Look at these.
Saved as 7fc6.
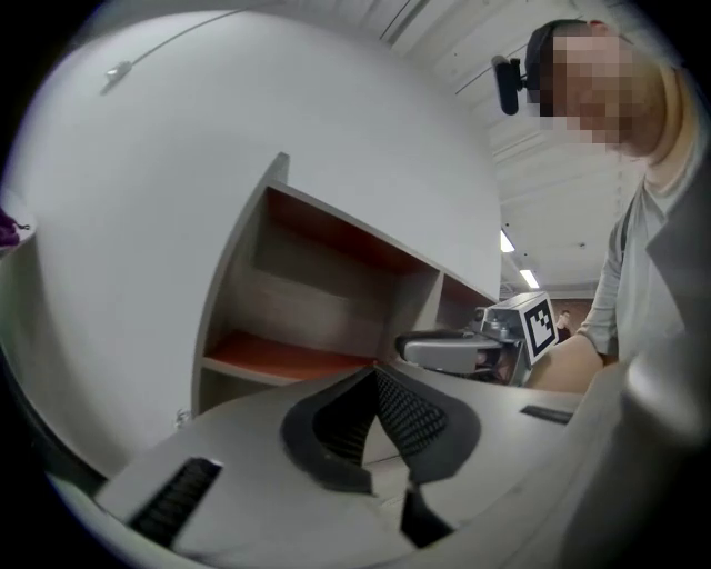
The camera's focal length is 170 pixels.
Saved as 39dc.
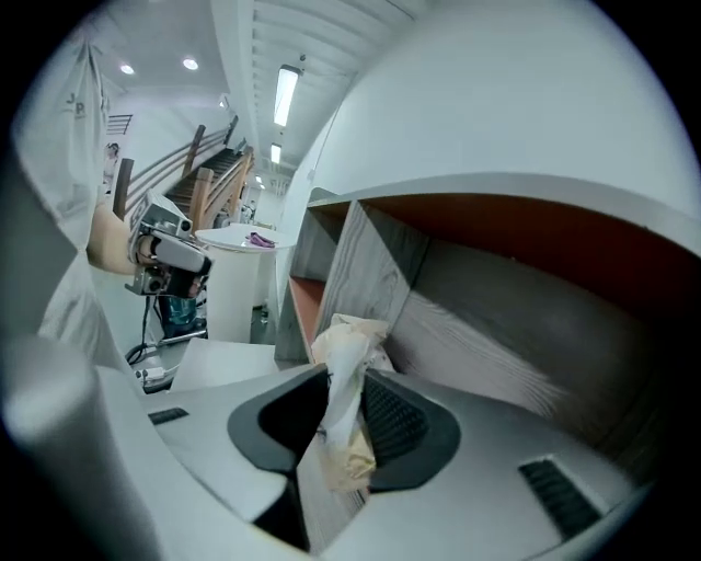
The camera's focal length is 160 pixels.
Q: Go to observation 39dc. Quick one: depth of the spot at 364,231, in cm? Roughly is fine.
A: Approximately 18 cm.
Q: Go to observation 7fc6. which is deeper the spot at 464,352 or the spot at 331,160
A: The spot at 331,160 is deeper.
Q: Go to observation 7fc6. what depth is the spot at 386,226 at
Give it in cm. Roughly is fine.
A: Around 40 cm.
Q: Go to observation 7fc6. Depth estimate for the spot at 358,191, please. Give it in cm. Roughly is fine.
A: Approximately 37 cm.
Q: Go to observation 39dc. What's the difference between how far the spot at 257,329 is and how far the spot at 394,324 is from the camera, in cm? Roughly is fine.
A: I'd say 94 cm.
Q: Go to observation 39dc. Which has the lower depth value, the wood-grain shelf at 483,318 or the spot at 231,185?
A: It looks like the wood-grain shelf at 483,318 is nearer.
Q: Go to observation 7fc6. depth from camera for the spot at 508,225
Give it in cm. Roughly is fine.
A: Maybe 202 cm.
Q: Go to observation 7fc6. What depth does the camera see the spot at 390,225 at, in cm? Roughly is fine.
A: I'd estimate 40 cm.
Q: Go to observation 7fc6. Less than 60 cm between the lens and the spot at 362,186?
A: Yep
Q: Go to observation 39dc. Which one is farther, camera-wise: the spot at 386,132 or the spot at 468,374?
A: The spot at 386,132, it's more distant.
